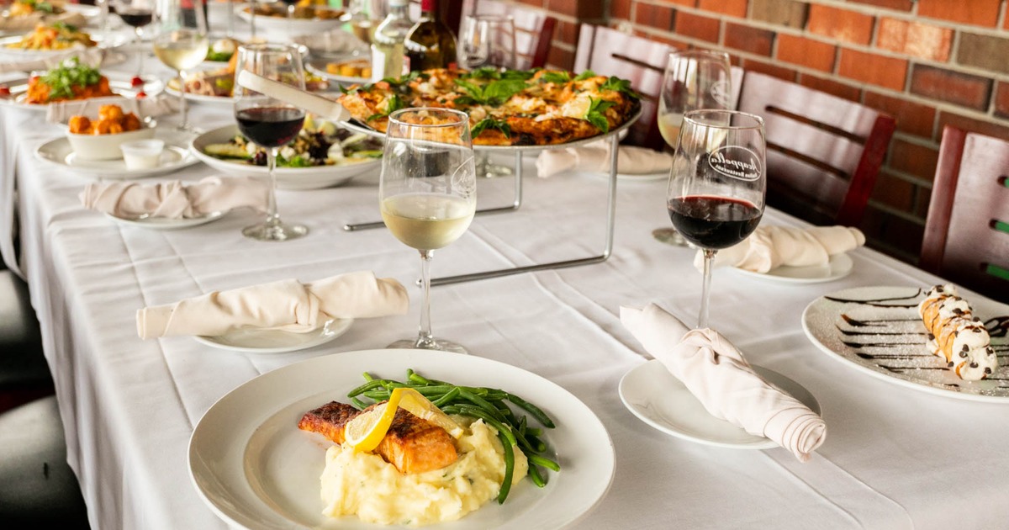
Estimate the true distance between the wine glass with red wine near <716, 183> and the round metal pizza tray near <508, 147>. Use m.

0.246 m or so.

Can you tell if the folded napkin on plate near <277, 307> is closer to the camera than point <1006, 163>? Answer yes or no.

yes

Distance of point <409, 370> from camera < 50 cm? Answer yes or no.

no

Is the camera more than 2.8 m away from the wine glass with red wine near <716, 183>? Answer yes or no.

no

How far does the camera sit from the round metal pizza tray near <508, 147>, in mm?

I'd estimate 1445 mm.

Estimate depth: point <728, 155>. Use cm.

Maybe 127.3 cm.

